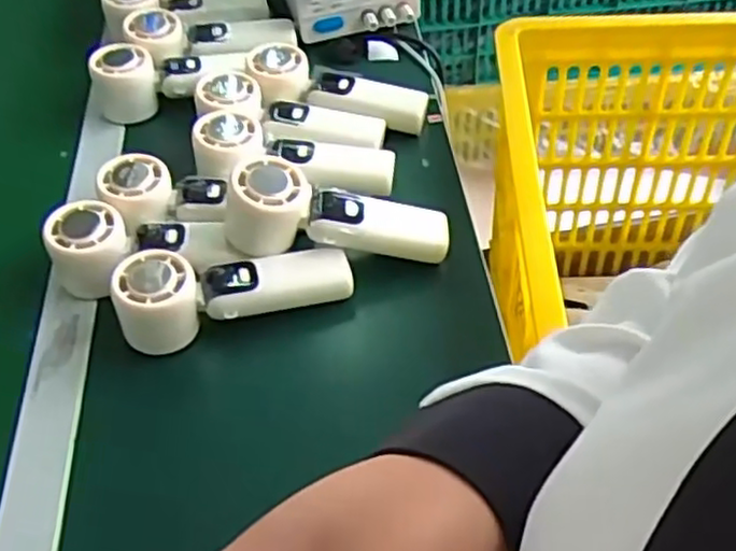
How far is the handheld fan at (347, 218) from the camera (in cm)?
57.0
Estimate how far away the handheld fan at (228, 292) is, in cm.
55.2
